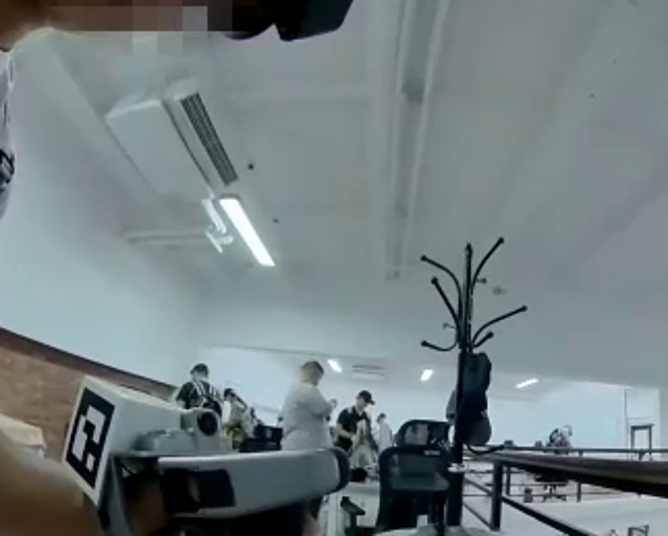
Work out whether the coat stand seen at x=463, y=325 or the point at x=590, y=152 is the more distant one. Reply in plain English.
That would be the point at x=590, y=152.
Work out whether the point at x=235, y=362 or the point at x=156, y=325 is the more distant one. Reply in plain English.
That would be the point at x=235, y=362.
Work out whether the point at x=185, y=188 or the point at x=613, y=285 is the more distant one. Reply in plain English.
That would be the point at x=613, y=285.
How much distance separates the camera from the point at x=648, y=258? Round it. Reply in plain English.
Its depth is about 3.3 metres.
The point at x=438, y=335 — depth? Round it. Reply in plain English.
The camera is 4.8 metres from the point at x=438, y=335.
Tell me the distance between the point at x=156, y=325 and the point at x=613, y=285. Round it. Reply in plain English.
It's about 7.3 metres.
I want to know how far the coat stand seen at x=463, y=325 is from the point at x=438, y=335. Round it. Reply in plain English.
Best guess: 4.0 metres.
